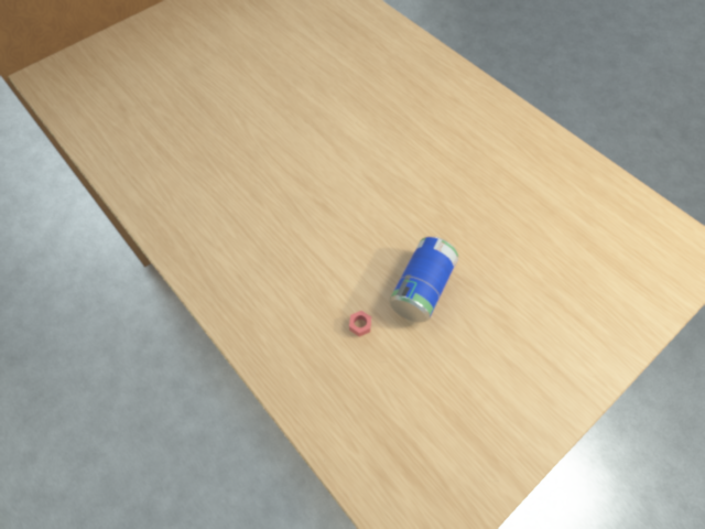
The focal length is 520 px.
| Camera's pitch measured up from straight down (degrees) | 29 |
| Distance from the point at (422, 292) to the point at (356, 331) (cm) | 11.4 |
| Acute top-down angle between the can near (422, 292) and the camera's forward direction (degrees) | 28 |
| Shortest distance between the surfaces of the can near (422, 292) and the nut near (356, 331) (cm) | 3.3 |
